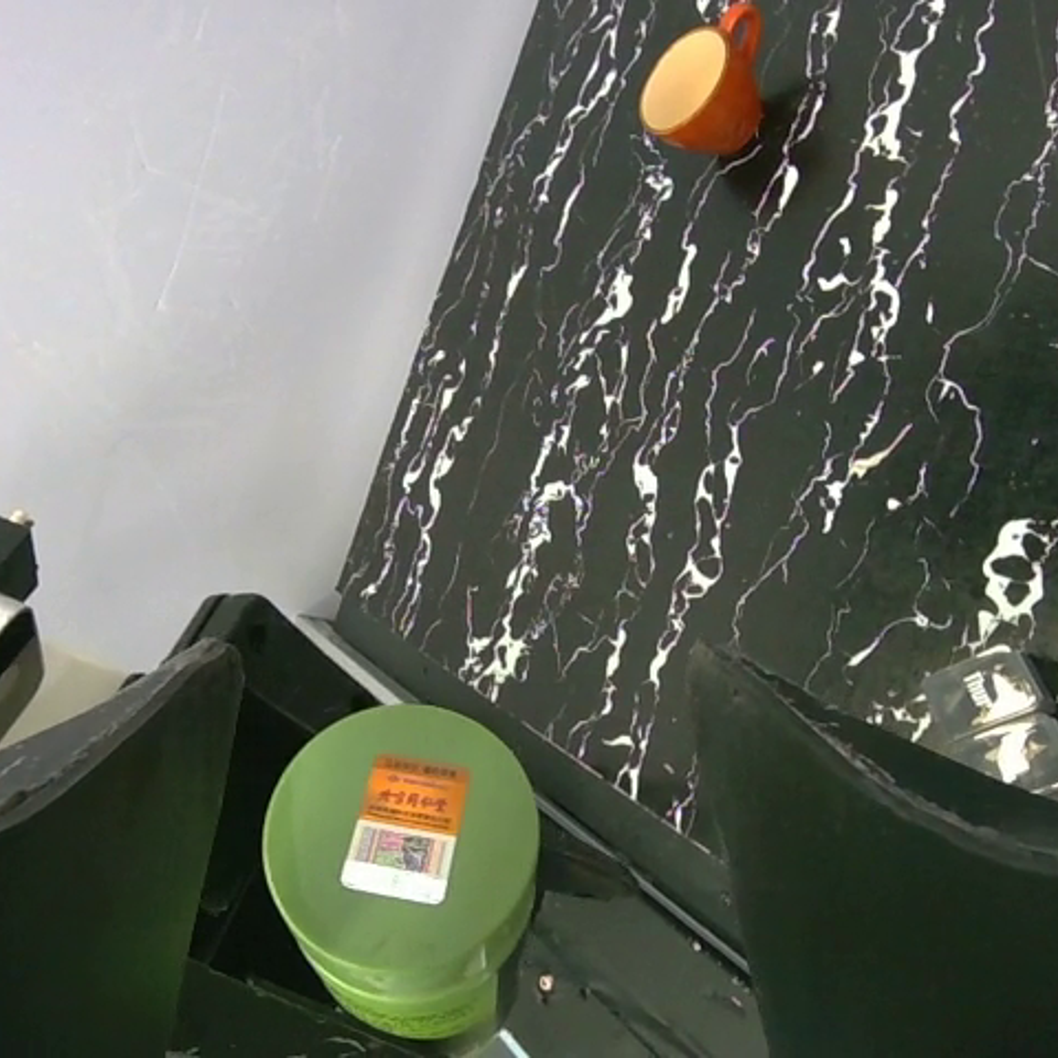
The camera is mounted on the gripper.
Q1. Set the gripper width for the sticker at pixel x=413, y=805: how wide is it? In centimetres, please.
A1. Probably around 1.8 cm.

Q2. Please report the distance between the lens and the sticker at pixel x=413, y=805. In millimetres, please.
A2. Around 155 mm.

